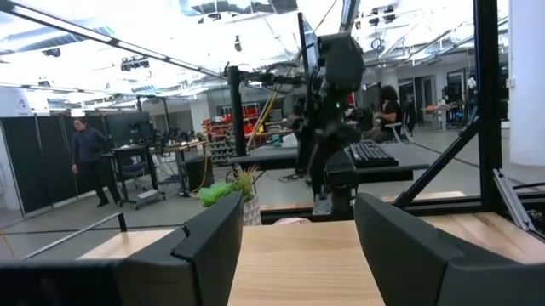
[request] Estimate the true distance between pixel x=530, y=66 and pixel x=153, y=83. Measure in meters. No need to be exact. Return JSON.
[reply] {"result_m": 5.18}
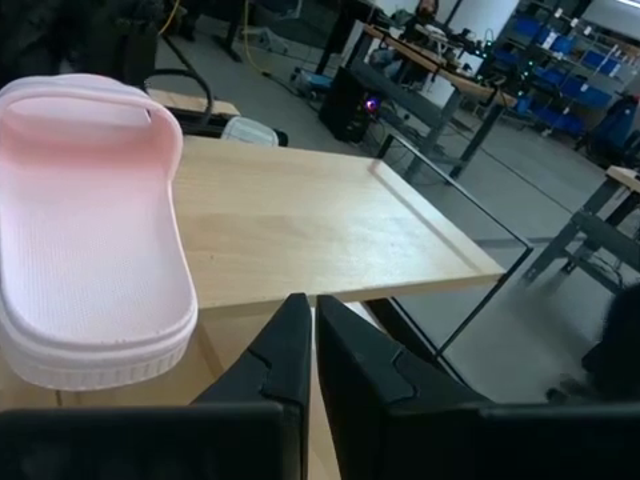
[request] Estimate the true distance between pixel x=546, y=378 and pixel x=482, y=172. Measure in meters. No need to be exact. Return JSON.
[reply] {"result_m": 2.70}
